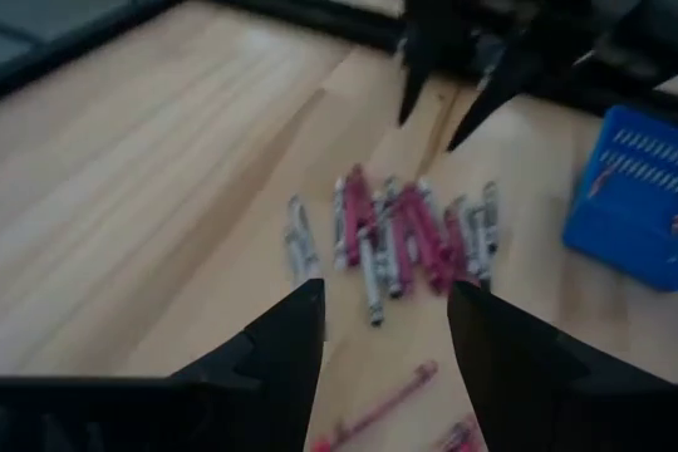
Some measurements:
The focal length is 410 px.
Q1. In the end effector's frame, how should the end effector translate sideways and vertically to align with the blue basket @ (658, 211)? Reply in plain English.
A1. Go 27.1 centimetres to the right and 5.6 centimetres down.

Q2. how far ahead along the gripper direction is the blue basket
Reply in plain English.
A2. Something like 26.1 centimetres.

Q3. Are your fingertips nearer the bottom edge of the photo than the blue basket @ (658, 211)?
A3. Yes.

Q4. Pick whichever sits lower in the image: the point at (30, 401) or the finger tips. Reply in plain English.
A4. In the image, the point at (30, 401) appears lower than the finger tips.

